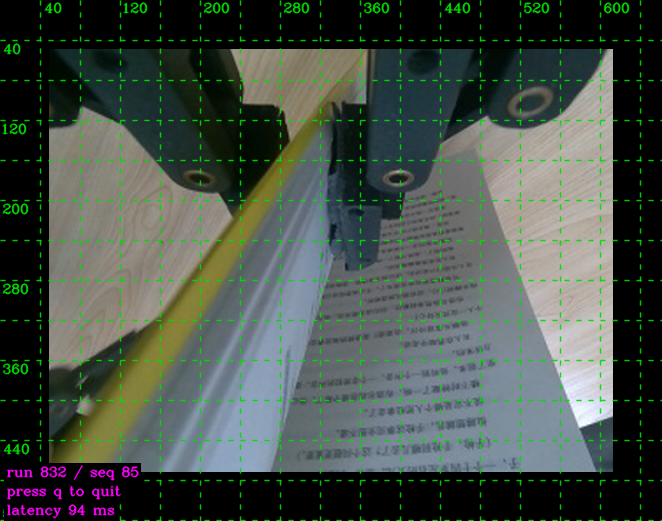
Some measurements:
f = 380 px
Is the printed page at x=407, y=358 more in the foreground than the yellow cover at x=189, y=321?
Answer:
no
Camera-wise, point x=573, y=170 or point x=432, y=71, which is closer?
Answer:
point x=432, y=71
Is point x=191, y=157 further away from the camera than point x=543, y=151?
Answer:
no
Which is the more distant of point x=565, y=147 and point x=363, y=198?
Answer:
point x=565, y=147
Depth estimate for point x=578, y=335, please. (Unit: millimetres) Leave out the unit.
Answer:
304
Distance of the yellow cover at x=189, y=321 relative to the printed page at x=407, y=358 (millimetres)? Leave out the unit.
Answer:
106
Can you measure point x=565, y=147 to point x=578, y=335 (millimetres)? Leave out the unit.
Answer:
176
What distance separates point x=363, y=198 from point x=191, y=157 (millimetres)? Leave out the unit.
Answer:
34
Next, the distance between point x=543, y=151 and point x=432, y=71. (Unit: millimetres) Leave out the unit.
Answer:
201
